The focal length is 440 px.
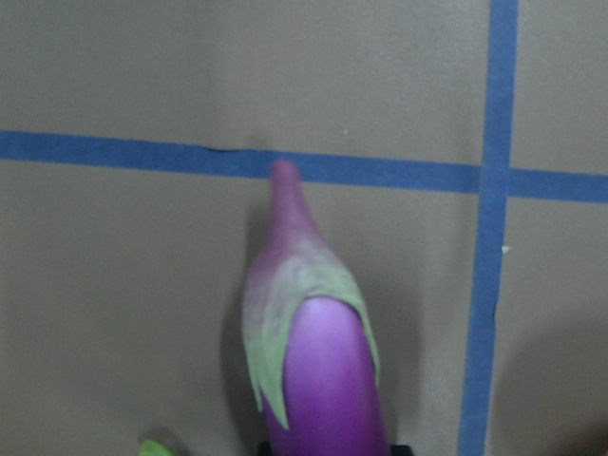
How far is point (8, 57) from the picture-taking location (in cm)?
17.2

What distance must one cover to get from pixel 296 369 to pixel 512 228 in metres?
0.11

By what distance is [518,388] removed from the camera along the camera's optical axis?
0.18 meters

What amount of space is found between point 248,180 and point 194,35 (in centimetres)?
6.1

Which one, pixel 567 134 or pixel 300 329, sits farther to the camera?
pixel 567 134

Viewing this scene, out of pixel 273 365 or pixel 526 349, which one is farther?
pixel 526 349

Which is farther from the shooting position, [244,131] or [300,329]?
[244,131]

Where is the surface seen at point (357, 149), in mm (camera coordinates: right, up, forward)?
(21, 32, 177)

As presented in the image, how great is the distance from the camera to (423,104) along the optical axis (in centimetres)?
17.6

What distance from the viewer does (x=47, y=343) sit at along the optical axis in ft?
0.58

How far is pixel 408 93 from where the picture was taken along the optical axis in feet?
0.58

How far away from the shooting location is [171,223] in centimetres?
17.6

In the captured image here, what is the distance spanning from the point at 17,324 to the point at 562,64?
24.4 centimetres

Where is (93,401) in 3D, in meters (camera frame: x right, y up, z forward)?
(-0.085, -0.069, 0.178)

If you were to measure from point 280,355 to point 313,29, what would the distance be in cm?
12.5

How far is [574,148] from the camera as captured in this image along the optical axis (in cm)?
17.9

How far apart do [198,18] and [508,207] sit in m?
0.14

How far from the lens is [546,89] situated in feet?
0.58

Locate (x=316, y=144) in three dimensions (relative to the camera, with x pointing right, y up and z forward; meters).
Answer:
(0.005, 0.034, 0.176)

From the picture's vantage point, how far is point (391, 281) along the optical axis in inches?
7.09

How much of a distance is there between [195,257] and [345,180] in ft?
0.22
